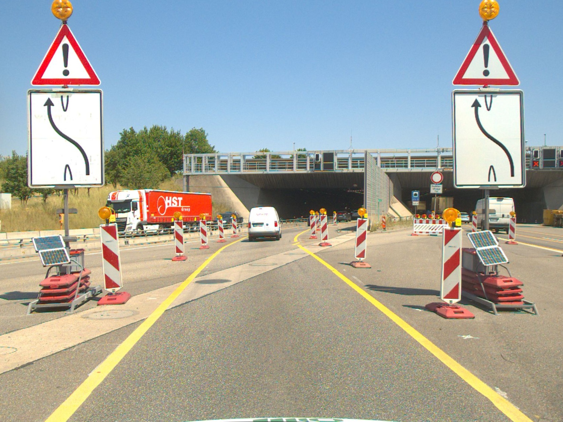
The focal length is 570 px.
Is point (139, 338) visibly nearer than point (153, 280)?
Yes

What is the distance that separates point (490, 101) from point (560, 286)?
444 cm

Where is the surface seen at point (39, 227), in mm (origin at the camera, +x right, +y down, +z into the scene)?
(-21996, 1422, 51139)

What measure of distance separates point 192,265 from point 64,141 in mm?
7258

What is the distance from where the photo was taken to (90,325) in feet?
24.1

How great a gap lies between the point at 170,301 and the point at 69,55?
4376 millimetres

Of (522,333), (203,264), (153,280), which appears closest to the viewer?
(522,333)

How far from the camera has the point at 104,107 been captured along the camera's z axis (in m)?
9.84

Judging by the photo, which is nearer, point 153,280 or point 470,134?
point 470,134

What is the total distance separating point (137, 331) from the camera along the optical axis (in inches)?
272

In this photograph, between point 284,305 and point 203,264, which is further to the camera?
point 203,264

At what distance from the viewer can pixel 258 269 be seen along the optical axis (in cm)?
1399

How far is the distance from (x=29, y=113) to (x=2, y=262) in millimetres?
14957

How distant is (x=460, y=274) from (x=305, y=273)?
516 centimetres

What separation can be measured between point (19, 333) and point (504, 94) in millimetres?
8343

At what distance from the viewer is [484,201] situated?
43.3m

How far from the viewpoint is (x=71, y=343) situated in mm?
6317

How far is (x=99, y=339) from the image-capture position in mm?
6493

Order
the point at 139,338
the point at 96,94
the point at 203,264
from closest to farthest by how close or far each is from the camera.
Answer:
the point at 139,338 → the point at 96,94 → the point at 203,264

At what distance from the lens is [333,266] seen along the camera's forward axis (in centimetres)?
1505

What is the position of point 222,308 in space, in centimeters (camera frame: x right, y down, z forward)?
(-90, 141, 858)

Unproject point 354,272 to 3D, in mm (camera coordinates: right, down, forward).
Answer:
(1755, 1408, 13768)

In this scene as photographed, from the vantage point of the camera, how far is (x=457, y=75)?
986 cm
